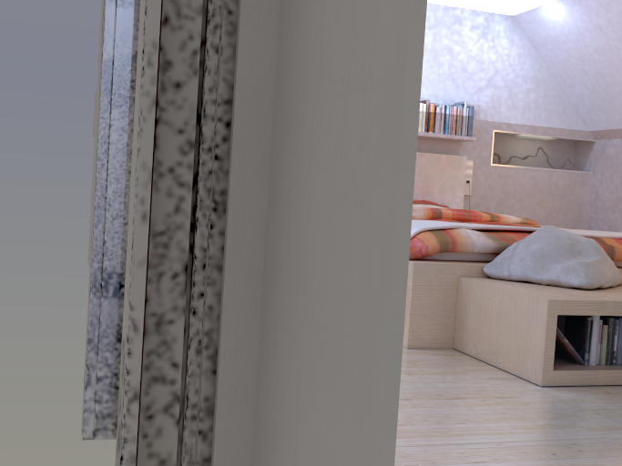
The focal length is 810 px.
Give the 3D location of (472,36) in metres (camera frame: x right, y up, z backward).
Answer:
(1.33, 1.62, -6.66)

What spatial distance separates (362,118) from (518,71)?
642cm

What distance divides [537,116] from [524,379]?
4462 mm

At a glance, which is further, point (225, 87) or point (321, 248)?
point (225, 87)

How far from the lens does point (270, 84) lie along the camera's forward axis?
105cm

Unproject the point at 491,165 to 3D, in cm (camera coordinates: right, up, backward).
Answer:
(152, 57, -679)

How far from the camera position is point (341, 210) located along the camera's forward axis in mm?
792

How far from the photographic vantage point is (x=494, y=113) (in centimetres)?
677

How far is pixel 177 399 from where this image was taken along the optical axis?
1071 mm

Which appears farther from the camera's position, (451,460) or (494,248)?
(494,248)

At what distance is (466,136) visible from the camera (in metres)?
6.49

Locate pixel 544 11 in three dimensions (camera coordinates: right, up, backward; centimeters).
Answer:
(185, 176, -639)

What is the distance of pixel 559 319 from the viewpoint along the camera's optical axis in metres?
3.43

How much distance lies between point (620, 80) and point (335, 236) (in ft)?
19.8

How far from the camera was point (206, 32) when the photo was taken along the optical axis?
1059mm

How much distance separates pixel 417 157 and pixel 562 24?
1.54 meters

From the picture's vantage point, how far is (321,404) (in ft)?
2.70

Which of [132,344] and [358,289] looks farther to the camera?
[132,344]

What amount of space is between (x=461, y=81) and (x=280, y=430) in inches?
237

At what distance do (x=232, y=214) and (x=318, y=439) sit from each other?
1.13 ft

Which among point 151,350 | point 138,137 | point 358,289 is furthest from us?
point 151,350

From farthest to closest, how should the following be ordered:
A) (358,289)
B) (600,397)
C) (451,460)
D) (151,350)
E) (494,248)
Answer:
(494,248) > (600,397) > (451,460) > (151,350) > (358,289)

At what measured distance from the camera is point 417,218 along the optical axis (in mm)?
5374
